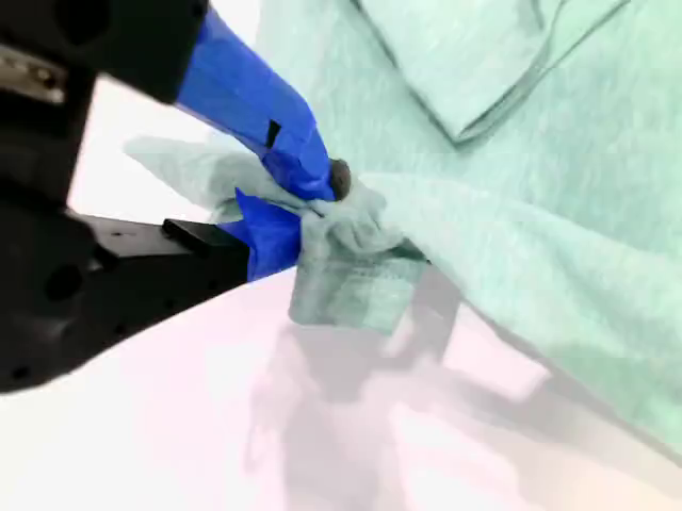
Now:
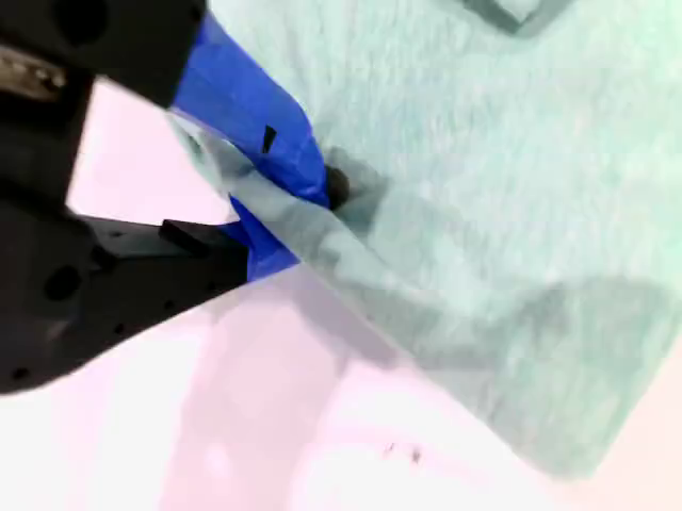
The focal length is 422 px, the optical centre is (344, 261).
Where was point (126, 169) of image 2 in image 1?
[434, 357]
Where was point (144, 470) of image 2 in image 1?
out of view
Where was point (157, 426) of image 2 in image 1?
out of view
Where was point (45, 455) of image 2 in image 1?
out of view
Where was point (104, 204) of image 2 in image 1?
[394, 403]
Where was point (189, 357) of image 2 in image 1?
out of view
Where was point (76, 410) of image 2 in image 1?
out of view
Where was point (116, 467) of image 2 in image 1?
out of view
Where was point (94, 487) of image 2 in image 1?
out of view
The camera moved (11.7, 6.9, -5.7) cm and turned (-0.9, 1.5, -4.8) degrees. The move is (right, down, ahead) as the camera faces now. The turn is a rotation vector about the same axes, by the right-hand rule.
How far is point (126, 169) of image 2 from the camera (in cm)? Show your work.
Same point in image 1: (434, 357)
Lens distortion: small
Corrected for the turn = (434, 357) rotated by (0.9, -1.5, 4.8) degrees = (414, 356)
Parallax in x = 414 - 126 = 288 px
Pixels from centre = 414 - 344 = 70 px
Depth = (focal length * move right - pixels from centre * move ahead) / parallax = (422 * 11.7 - 70 * (-5.7)) / 288 = (4937.4 - (-399)) / 288 = 5336.4 / 288 = 18.5 cm
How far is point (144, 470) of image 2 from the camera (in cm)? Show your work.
Same point in image 1: out of view, so can't triangulate
Depth ≈ 17.9 cm
